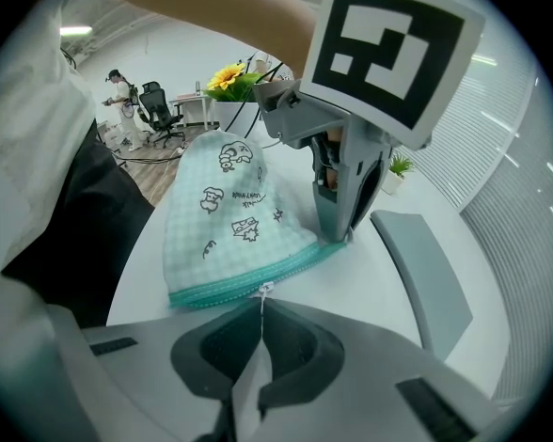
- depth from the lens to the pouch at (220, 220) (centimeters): 11.8
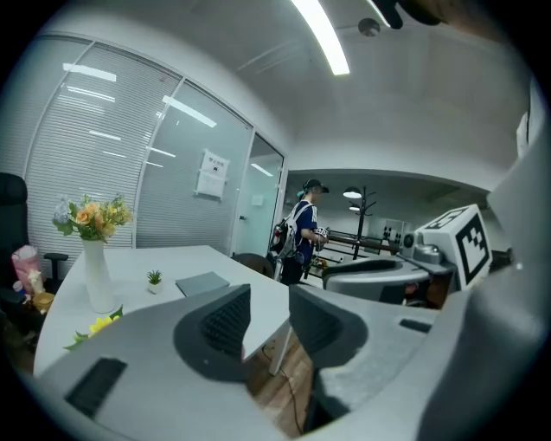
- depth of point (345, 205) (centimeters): 355.9
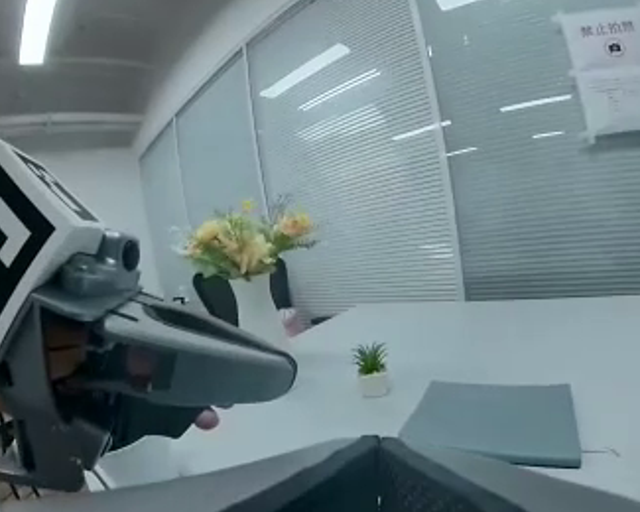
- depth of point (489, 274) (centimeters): 101.5
